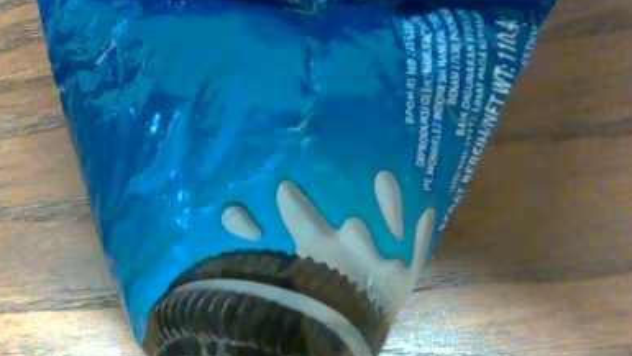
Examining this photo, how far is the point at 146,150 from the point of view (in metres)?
0.067

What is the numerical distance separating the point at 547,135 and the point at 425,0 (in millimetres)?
33

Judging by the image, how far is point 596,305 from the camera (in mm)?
98

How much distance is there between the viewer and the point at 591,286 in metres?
0.097

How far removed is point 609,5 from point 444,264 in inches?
1.88

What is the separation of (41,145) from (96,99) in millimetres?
28

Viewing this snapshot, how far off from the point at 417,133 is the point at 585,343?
0.056 meters

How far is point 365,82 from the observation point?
6.8cm

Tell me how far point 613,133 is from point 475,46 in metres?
0.034

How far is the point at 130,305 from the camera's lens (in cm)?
7.0

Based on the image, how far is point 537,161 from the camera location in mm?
92

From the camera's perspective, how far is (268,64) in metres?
0.067

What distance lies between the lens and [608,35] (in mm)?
89

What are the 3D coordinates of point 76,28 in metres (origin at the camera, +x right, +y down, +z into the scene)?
(-0.033, -0.021, 0.070)

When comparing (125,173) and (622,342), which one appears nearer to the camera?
(125,173)

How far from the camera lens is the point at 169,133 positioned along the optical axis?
0.067 m

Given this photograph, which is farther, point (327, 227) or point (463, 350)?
point (463, 350)

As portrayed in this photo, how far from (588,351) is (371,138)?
6.2 cm

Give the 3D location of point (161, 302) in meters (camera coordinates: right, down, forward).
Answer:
(-0.020, 0.016, 0.066)

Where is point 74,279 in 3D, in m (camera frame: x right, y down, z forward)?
(-0.045, 0.019, 0.094)
